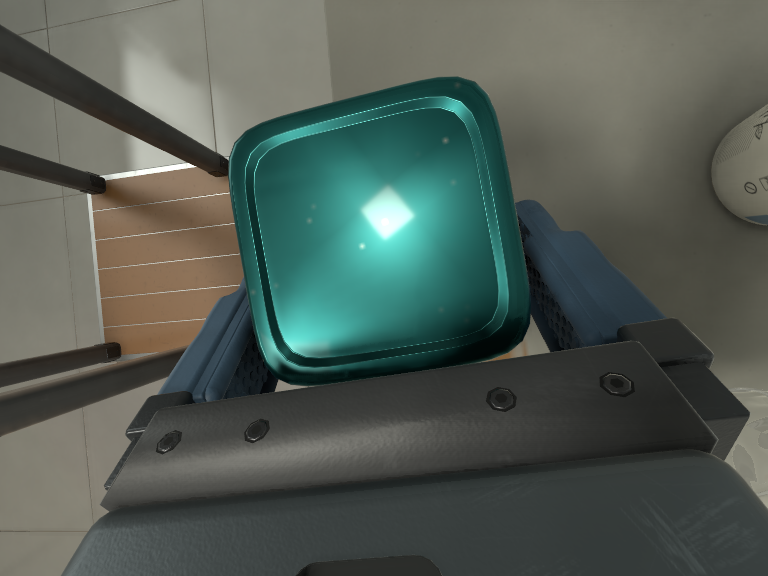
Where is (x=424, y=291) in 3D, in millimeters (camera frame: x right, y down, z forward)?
(11, 1, 96)

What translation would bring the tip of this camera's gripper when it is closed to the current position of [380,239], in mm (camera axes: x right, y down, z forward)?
(-6, 0, -56)

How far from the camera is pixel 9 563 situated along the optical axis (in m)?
1.348

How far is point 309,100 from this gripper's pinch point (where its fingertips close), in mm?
1190

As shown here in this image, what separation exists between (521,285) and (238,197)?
0.264 feet

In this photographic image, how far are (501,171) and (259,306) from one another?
0.243ft

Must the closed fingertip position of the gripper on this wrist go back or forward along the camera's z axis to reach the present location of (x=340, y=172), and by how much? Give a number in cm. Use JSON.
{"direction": "back", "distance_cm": 5.5}

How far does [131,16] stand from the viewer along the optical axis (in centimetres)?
124.2

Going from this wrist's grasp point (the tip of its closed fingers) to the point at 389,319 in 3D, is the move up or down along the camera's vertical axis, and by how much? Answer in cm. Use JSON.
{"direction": "down", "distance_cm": 2.2}

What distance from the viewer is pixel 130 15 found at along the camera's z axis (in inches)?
48.91

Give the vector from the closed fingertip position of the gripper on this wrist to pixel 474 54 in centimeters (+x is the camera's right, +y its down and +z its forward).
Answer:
(4.7, -12.0, 5.2)

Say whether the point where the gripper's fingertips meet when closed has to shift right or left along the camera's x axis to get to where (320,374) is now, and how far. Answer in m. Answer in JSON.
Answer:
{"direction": "left", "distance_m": 0.022}

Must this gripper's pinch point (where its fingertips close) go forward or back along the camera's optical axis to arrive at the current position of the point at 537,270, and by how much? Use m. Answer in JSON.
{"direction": "back", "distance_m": 0.037}

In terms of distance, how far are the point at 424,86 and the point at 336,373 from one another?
0.079 m

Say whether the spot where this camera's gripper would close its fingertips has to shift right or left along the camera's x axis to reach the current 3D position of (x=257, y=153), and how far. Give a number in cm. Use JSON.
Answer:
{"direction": "left", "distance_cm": 4.0}

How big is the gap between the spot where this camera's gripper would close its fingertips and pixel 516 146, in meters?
0.108

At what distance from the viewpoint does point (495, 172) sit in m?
0.092

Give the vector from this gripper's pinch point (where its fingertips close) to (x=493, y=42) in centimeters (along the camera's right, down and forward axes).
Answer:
(5.7, -12.5, 5.1)

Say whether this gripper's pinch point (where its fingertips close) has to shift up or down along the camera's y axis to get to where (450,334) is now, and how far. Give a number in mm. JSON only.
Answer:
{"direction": "down", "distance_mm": 25}

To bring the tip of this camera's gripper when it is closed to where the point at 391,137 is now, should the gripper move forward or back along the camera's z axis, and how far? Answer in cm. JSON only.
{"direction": "back", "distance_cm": 5.7}
